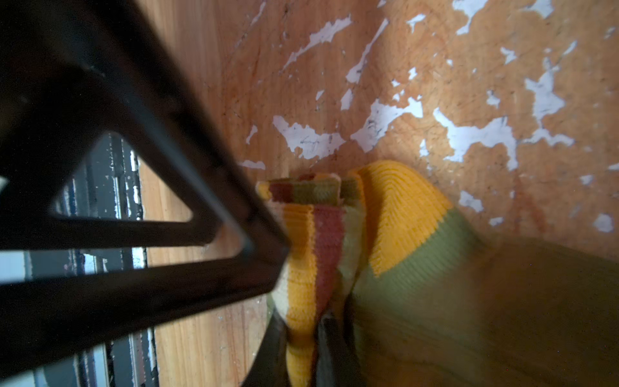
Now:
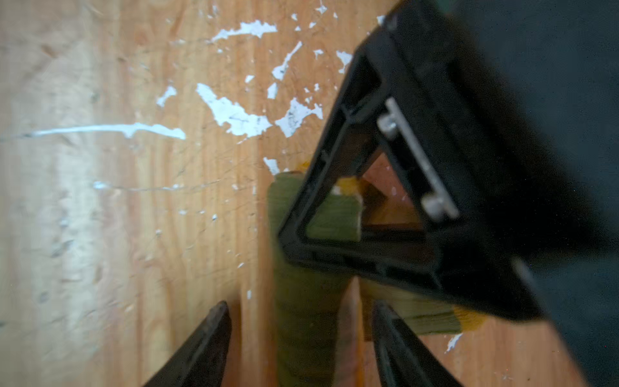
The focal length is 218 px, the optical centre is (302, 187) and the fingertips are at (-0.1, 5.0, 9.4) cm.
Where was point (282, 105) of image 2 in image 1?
[359, 114]
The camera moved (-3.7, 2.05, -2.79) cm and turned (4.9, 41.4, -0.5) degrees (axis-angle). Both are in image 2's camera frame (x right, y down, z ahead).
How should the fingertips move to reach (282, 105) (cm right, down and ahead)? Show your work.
Match in image 1: (359, 114)
Lens distortion: small
With the camera's turn undone = (359, 114) rotated by (-4.9, -41.4, 0.5) degrees = (193, 130)
Parallax in x = 193 - 282 = -89 px
Pixels from centre = 193 - 302 = -109 px
Depth = (focal length * move right - pixels from centre * move ahead) / parallax = (218 * (-3.7) - (-109) * (-2.79)) / (-89) = (-806.6 - 304.11) / (-89) = -1110.71 / (-89) = 12.5 cm
Right of the camera ~ -1.2 cm
Down from the camera ~ -4.4 cm
From the fingertips = (right, down, depth) - fingertips = (-1.2, -4.4, 12.5) - (-0.1, 5.0, 9.4) = (-1.1, -9.4, 3.1) cm
Between the fingers? no
